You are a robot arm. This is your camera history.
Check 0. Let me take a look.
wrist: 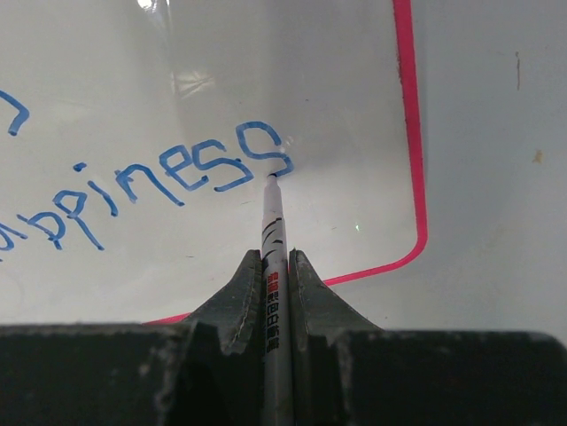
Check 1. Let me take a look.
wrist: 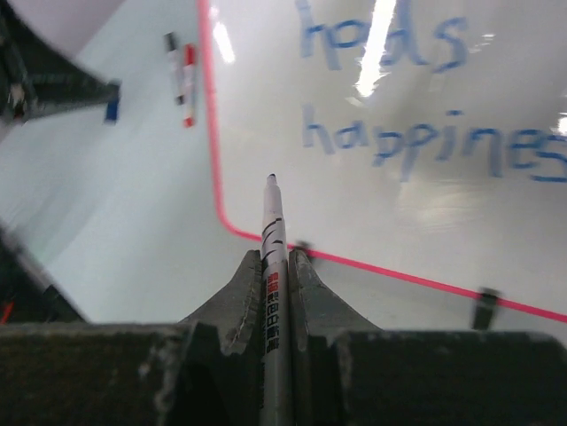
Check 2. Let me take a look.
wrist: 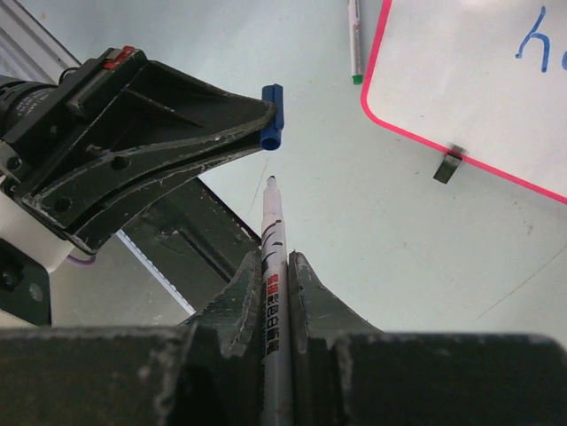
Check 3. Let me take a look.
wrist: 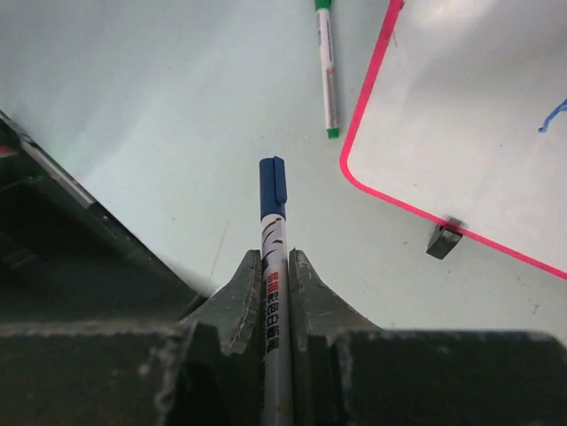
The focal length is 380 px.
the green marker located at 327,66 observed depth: 30.1 centimeters.
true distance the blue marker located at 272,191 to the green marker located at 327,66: 17.1 centimeters.
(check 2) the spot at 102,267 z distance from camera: 49.9 centimeters.
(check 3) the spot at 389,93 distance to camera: 22.2 centimeters.
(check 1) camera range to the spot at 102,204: 48.0 centimeters.
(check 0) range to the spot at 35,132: 15.9 centimeters.
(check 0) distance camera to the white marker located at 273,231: 13.8 centimeters.
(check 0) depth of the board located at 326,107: 16.0 centimeters.
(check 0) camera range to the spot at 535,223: 24.9 centimeters.
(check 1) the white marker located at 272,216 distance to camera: 14.5 centimeters.
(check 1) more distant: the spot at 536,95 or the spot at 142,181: The spot at 142,181.
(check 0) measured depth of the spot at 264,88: 15.3 centimeters.
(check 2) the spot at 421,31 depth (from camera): 26.8 centimeters.
